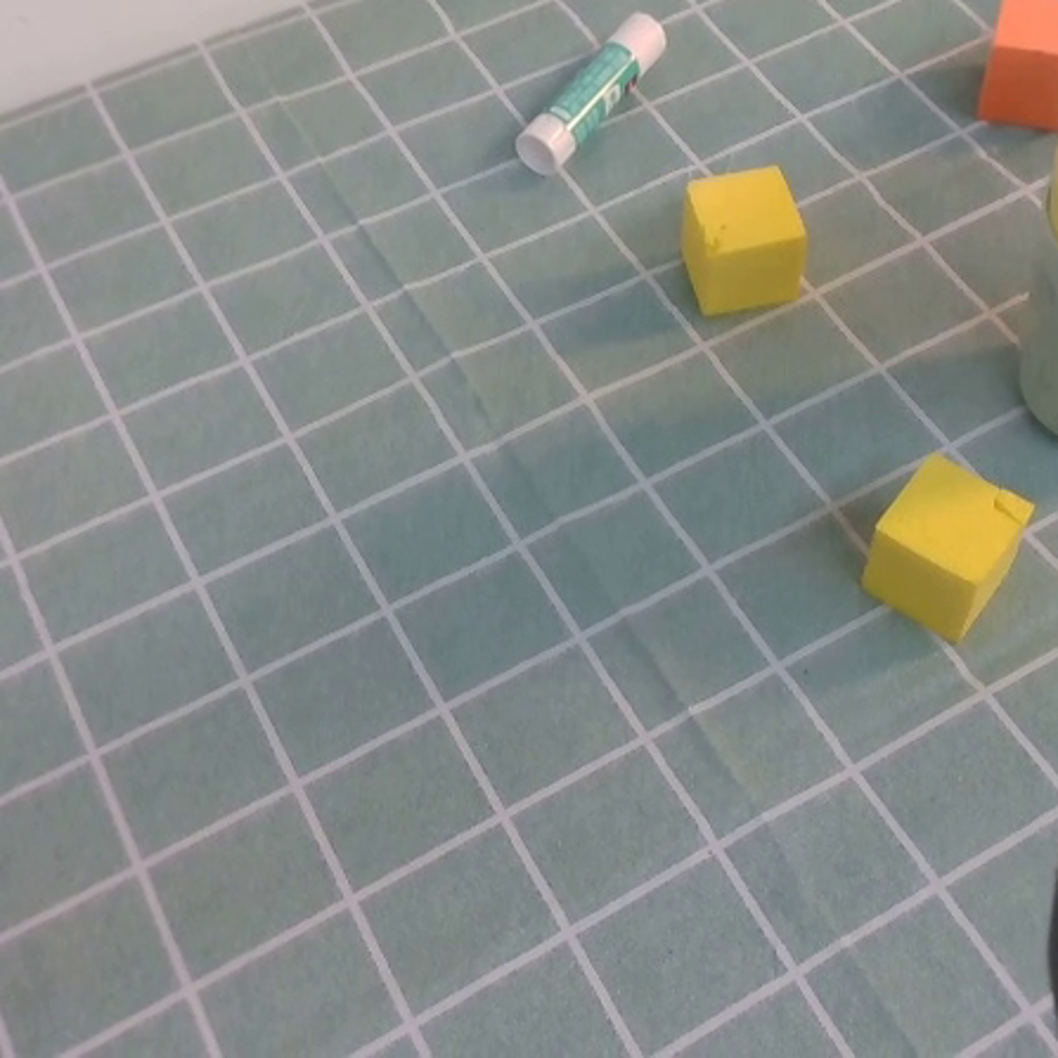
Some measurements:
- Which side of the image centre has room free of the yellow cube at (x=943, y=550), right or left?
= left
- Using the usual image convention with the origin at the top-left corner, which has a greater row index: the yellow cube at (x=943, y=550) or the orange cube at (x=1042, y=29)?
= the yellow cube
